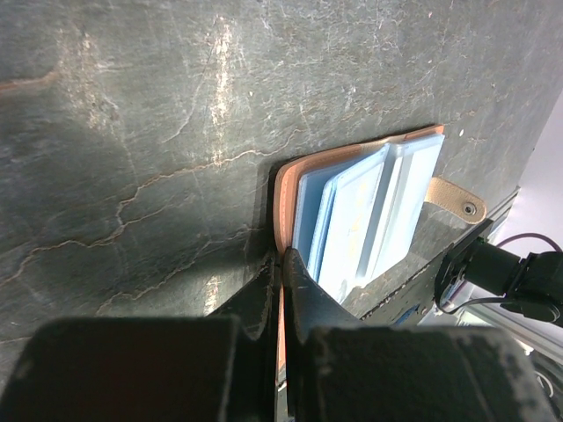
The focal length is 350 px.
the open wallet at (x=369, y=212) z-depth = 18.8cm
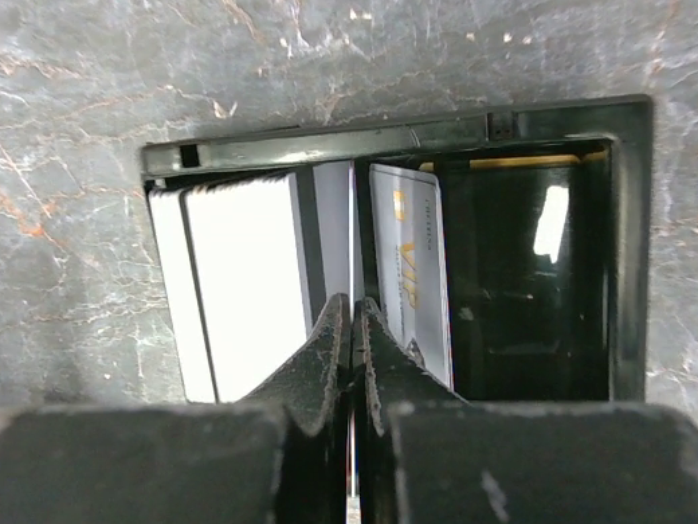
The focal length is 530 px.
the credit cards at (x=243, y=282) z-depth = 19.0cm
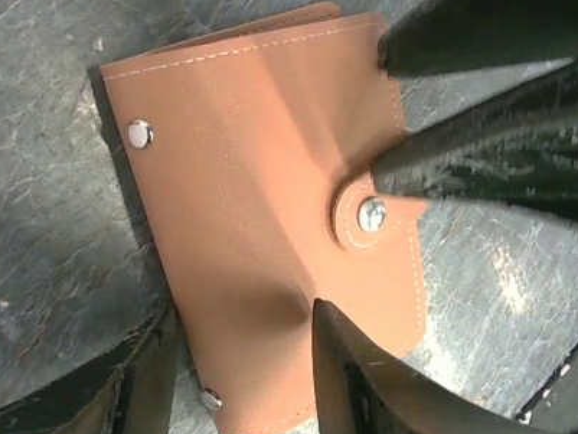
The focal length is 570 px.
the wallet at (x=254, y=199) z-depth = 13.8cm
